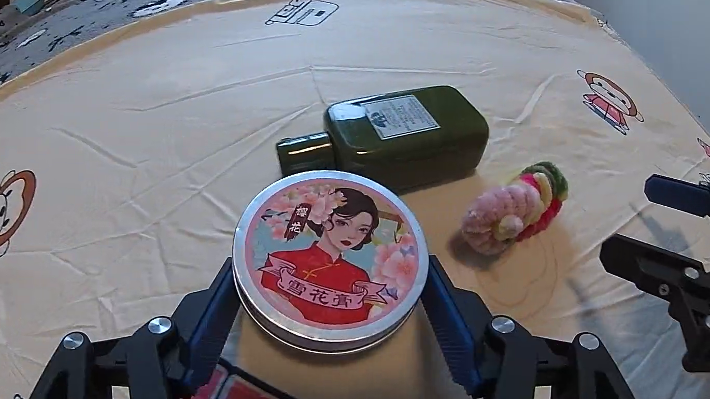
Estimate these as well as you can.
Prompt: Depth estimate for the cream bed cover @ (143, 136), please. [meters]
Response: Around 0.192m.

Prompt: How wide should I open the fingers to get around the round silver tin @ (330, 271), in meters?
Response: It's about 0.065m across.

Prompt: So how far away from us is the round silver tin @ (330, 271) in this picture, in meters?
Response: The camera is 0.099m from the round silver tin @ (330, 271).

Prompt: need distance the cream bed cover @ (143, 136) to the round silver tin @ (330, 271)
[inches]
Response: The distance is about 6.7in.

